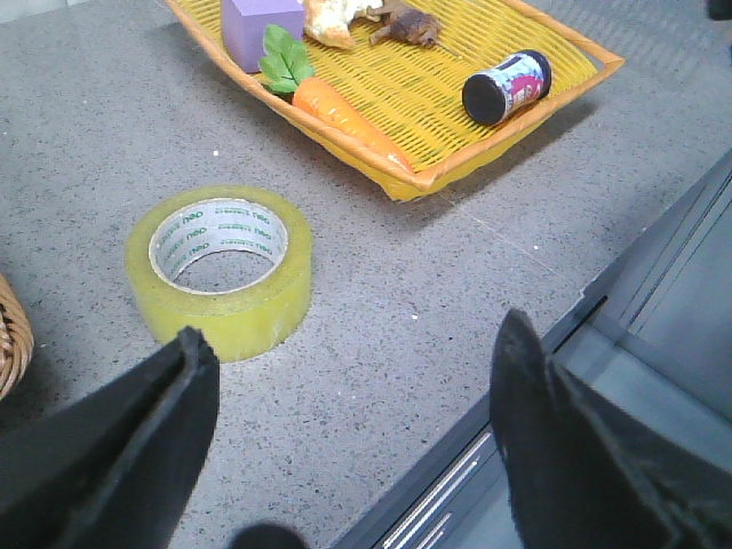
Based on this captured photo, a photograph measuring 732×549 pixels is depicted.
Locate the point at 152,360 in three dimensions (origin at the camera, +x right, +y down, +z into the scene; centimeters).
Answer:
(-3.5, 1.8, 9.2)

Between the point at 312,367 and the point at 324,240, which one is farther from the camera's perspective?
the point at 324,240

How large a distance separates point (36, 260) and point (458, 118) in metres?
0.365

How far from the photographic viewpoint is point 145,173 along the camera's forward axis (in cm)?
45.6

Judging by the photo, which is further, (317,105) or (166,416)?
(317,105)

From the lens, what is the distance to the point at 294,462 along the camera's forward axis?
30.2 centimetres

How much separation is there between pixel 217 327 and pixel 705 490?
0.280 metres

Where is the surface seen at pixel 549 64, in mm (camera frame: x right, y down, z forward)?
(168, -170, 521)

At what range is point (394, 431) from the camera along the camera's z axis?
317mm

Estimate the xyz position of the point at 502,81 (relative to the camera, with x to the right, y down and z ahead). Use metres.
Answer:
(0.117, -0.145, 0.487)

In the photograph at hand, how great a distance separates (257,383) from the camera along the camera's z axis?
334mm

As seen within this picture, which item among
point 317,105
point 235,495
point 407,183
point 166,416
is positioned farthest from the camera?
point 317,105

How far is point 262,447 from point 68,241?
8.41 inches

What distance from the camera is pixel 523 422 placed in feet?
0.314

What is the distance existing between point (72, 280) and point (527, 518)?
14.21 inches

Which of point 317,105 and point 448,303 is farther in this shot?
point 317,105

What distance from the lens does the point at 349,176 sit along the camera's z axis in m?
0.468

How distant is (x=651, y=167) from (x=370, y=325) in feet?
1.026

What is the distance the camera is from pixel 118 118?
0.504 meters

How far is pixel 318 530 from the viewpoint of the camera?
0.918 ft

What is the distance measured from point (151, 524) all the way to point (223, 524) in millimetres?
219

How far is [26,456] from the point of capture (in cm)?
6.6

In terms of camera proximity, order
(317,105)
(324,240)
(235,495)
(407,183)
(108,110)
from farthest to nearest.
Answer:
(108,110), (317,105), (324,240), (407,183), (235,495)
